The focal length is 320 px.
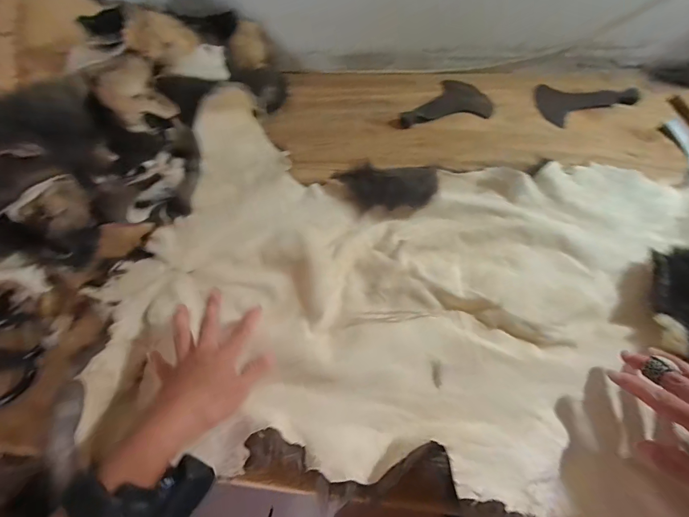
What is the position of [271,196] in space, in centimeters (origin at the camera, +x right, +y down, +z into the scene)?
(-10.6, -9.0, 47.5)

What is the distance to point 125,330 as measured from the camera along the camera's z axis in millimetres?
371

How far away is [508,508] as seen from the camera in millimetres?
243

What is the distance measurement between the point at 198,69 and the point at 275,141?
15.7cm

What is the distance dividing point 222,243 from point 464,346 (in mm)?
334

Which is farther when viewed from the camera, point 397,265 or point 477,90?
point 477,90

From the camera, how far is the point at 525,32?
1.831ft

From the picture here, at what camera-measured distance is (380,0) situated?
591 mm

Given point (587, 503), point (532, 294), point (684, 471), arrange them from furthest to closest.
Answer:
point (532, 294) → point (587, 503) → point (684, 471)

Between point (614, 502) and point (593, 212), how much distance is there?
32.4cm

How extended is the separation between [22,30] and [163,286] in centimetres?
48.4

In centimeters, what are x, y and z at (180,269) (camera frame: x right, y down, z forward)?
(-21.2, 1.4, 42.2)

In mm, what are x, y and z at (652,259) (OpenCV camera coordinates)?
(347, 1, 366)

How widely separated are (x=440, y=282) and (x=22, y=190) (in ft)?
1.720

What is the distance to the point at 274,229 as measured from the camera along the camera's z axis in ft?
1.471

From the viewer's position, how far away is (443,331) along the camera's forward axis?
1.217 ft

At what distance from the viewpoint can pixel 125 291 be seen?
40.0 centimetres

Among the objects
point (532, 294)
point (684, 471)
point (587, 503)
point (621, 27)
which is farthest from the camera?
point (621, 27)

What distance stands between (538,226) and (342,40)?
498 mm

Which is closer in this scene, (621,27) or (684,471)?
(684,471)

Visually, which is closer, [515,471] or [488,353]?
[515,471]

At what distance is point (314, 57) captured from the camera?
63.9 cm

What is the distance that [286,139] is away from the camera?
561 millimetres
